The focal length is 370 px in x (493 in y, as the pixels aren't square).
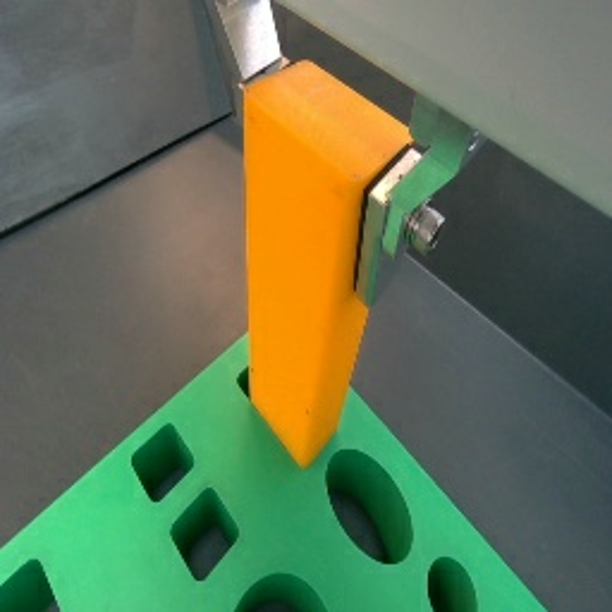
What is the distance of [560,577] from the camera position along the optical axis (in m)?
0.25

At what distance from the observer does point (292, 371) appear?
0.17m

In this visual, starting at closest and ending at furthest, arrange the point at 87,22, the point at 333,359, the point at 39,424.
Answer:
the point at 333,359
the point at 39,424
the point at 87,22

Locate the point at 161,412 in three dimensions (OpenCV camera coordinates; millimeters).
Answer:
(-82, 48, 222)

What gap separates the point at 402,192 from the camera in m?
0.10

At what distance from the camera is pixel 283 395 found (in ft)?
0.63

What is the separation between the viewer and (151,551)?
184 mm

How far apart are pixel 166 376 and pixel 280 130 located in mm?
216

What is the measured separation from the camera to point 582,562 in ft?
0.84

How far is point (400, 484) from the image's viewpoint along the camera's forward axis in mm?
218

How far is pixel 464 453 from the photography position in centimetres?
28.8

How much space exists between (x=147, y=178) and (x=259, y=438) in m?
0.29

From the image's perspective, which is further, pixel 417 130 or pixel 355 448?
pixel 355 448

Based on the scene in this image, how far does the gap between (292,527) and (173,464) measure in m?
0.09

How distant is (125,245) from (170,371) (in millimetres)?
121

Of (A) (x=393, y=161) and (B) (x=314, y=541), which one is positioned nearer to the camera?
(A) (x=393, y=161)

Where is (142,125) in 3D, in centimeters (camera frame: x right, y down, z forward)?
(-17.7, -15.2, 41.7)

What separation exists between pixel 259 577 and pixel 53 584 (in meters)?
0.10

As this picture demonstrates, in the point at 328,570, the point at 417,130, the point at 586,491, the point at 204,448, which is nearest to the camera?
the point at 417,130

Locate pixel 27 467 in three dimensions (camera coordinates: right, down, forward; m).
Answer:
(-0.178, 0.080, 0.242)

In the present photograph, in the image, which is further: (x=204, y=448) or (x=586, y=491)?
(x=586, y=491)

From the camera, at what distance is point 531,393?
0.33 m

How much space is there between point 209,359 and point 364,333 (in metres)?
0.14
